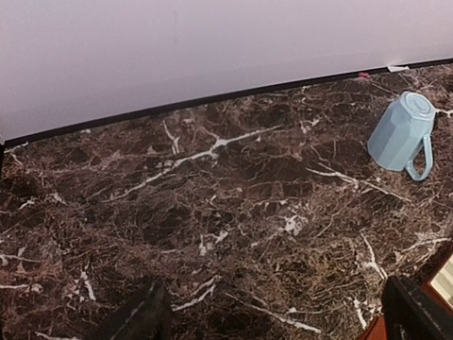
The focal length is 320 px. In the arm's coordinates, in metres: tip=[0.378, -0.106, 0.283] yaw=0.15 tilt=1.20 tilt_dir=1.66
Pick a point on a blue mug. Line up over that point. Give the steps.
Blue mug: pixel (403, 131)
Spot straight below the gripper: below the image
Error right in the image ≈ 0.215 m
Error up in the image ≈ 0.274 m
Image right, in the arm's axes = (cos(yaw), sin(yaw)) = (cos(0.15), sin(0.15)) = (0.989, 0.149)
Image up, in the arm's axes = (-sin(yaw), cos(yaw)) = (-0.149, 0.989)
Move = error right · image right + error up · image up = 0.215 · (0.989, 0.149) + 0.274 · (-0.149, 0.989) = (0.172, 0.303) m
Target = tip + move = (0.378, -0.106) + (0.172, 0.303) = (0.550, 0.197) m
Distance to move = √(0.172² + 0.303²) = 0.348 m
Already lined up (within 0.02 m)? 0.348 ≥ 0.02, so no
